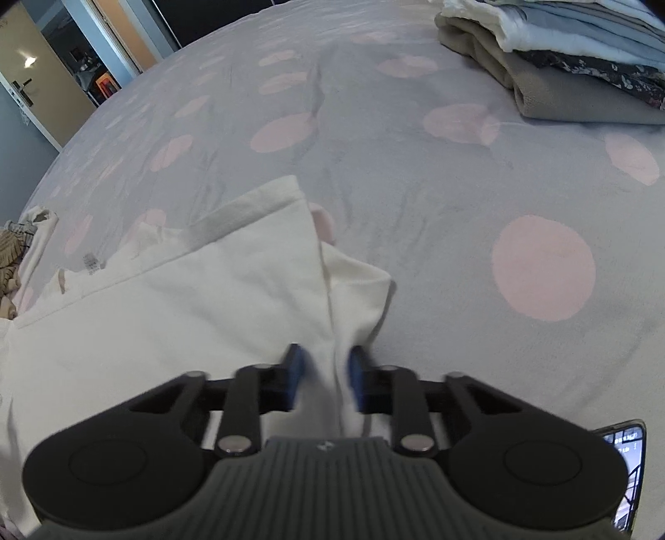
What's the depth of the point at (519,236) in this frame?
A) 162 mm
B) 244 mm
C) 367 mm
A
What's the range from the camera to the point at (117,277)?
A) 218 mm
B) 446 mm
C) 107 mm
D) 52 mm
A
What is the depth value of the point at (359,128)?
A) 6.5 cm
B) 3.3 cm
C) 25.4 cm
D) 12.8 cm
C
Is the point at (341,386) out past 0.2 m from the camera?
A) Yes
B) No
B
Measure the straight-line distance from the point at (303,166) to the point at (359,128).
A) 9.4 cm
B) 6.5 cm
B
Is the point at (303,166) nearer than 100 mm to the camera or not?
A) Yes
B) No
B
